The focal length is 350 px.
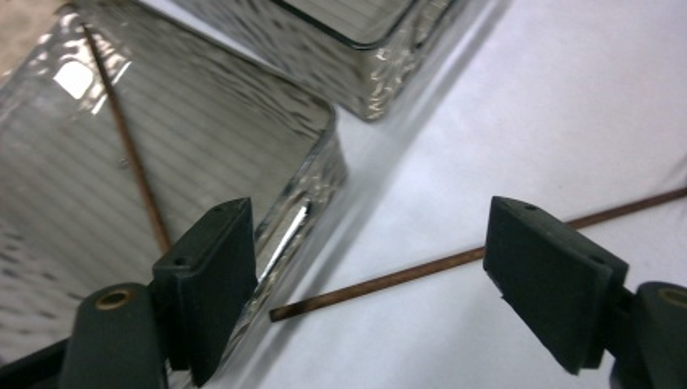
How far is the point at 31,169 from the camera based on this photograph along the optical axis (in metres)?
0.235

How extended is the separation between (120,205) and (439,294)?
202 millimetres

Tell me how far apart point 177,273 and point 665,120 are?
255mm

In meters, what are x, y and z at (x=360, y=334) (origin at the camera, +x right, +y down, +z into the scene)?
(0.009, 0.076, 0.191)

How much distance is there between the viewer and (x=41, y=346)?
5.97 inches

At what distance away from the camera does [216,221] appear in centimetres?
8.4

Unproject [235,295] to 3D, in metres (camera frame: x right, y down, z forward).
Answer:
(-0.026, 0.024, 0.084)

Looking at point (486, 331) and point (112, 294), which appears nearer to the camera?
point (112, 294)

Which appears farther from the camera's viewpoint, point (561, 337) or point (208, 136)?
point (208, 136)

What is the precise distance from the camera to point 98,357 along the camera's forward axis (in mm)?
51

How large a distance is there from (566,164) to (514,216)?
14.2 centimetres

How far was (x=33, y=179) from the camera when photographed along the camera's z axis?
0.234 m

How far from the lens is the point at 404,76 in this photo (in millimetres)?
203

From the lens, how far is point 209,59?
176 millimetres

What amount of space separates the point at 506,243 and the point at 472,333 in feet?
0.378

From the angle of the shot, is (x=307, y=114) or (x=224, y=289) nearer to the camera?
(x=224, y=289)

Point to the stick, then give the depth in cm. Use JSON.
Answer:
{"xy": [405, 274], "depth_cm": 19.4}

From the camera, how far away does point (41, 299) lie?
0.593 ft
